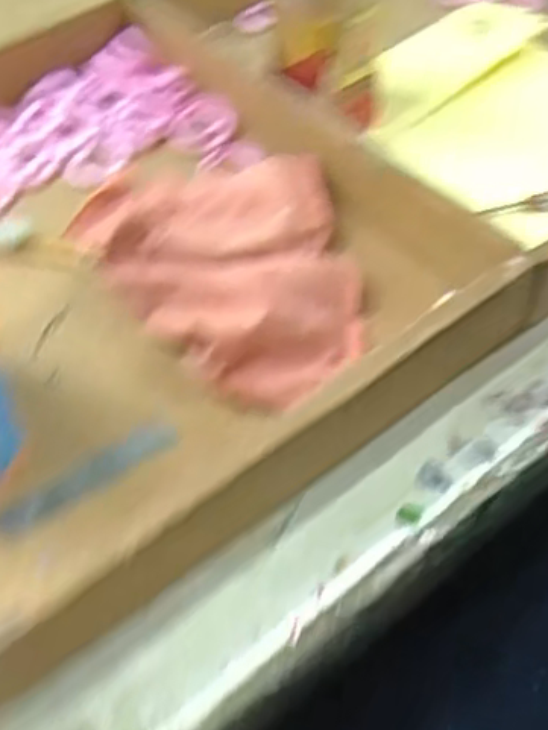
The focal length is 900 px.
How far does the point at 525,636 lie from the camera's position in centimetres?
53.8

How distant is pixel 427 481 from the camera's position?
1.441 ft

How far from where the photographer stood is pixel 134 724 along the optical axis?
0.37 metres

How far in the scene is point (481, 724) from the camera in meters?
0.53

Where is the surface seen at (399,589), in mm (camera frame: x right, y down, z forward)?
(56, 99, 421)

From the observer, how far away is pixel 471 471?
443 mm

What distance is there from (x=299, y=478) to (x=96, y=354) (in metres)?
0.14

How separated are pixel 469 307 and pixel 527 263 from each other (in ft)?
0.14

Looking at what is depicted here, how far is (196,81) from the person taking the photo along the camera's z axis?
1.994 ft

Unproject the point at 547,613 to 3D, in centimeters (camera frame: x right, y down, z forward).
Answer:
(15.4, 13.9, 53.7)

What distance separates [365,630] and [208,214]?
0.798 feet

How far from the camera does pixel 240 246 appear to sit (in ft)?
1.60

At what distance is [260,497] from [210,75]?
31.5cm

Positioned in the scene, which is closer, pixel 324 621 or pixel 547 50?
pixel 324 621

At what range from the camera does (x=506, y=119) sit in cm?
62.0

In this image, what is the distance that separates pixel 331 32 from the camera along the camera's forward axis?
512mm

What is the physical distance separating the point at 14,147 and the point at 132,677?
357mm

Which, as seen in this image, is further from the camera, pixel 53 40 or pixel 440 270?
pixel 53 40

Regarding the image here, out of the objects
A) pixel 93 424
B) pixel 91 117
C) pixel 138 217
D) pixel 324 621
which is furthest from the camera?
pixel 91 117

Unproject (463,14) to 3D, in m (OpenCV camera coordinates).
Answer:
(0.145, -0.268, 0.670)

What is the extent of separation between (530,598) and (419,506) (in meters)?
0.15

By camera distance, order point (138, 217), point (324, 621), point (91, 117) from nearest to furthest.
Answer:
point (324, 621) → point (138, 217) → point (91, 117)
